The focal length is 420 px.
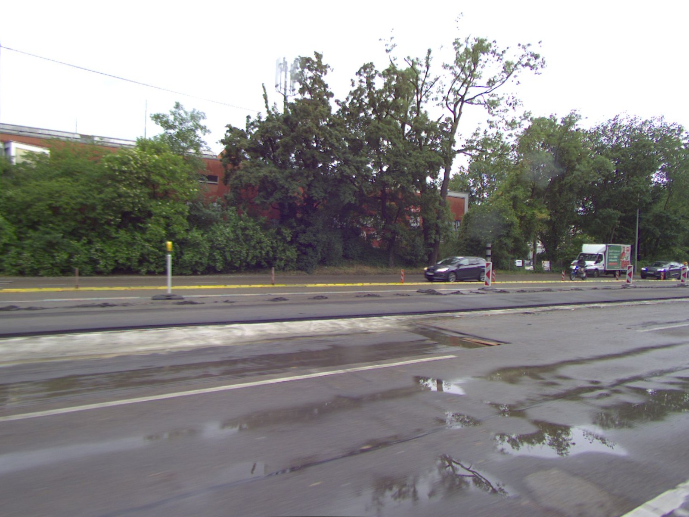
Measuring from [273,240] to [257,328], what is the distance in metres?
16.7

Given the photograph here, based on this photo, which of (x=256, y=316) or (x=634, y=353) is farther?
(x=256, y=316)

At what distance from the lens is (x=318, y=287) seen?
16607 millimetres

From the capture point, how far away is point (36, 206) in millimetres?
17933

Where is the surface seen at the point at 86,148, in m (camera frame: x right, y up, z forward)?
(-13.82, 5.64, 22.00)

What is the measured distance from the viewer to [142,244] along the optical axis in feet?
66.8

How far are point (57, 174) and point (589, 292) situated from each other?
2512cm

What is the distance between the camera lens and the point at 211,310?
30.9 feet

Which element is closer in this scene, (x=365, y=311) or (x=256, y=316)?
(x=256, y=316)

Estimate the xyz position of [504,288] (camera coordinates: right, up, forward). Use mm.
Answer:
(6824, -1243, 18530)

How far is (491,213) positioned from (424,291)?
23.0 m

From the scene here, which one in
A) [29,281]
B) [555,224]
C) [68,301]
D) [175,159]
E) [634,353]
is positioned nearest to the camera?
[634,353]

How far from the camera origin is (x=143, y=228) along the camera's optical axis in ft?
69.9

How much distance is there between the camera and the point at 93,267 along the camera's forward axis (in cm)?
2025

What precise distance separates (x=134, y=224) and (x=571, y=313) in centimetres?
2032

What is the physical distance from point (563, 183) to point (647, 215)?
58.6 feet

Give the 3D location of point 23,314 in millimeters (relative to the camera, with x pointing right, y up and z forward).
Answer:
(-6236, -1049, 7894)

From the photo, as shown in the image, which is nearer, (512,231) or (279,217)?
(279,217)

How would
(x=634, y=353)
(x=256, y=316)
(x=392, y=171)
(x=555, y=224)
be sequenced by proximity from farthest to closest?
(x=555, y=224), (x=392, y=171), (x=256, y=316), (x=634, y=353)

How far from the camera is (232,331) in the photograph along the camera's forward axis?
7.74 m

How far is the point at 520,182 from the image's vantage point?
39942 mm

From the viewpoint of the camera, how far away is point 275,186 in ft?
78.0

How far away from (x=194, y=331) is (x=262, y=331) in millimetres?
1240
